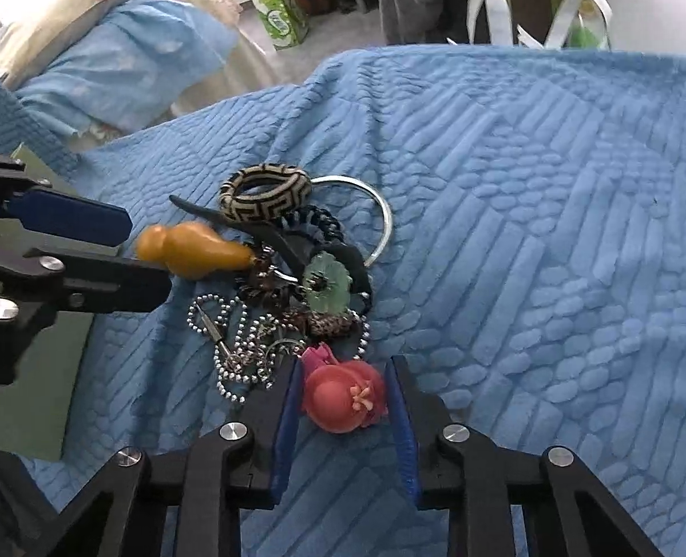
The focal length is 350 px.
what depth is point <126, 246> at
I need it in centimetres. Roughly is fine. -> about 22 centimetres
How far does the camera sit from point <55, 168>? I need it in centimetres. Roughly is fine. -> about 33 centimetres
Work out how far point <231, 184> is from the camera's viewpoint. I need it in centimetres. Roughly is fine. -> about 17 centimetres
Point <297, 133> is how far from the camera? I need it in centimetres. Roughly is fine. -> about 21 centimetres
